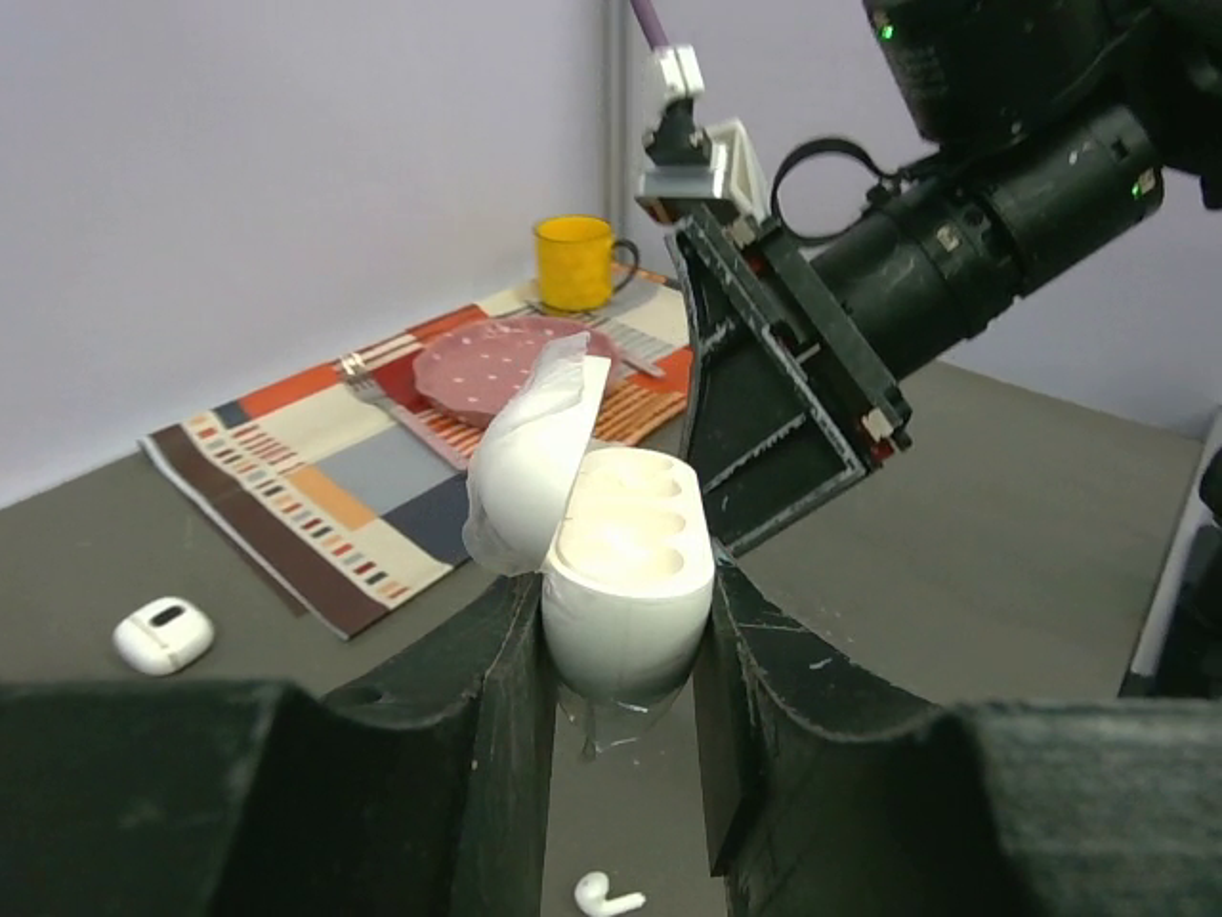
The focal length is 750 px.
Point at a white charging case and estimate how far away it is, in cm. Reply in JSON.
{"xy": [608, 520], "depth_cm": 11.5}
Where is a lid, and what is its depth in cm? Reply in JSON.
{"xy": [524, 469], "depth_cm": 10.0}
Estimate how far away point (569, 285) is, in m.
0.83
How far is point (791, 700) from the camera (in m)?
0.07
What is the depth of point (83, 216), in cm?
57.2
